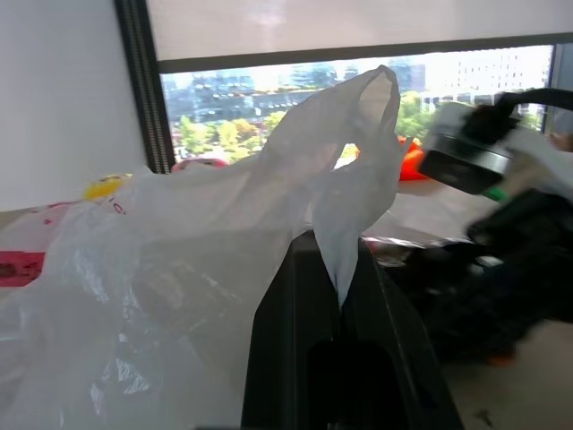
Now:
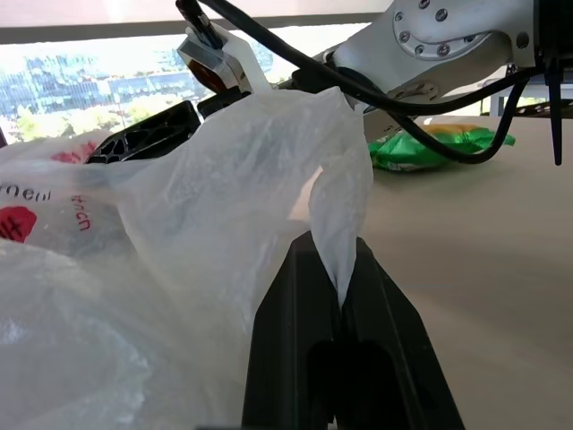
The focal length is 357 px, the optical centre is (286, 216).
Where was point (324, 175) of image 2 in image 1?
moved
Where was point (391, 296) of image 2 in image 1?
on the gripper
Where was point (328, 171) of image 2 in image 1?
moved
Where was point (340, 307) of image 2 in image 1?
on the gripper
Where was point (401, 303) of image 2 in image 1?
on the gripper
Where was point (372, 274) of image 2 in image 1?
on the gripper
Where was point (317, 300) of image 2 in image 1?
on the gripper
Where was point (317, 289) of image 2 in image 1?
on the gripper
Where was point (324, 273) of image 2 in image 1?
on the gripper
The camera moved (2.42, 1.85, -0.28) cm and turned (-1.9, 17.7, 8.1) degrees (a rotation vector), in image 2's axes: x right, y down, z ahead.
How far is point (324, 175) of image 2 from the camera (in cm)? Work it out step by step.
Same point in image 1: it moved, so can't triangulate
Depth ≈ 8.2 cm
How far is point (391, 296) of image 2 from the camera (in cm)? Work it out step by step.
Same point in image 1: it moves with the camera, so can't triangulate
Depth ≈ 6.5 cm
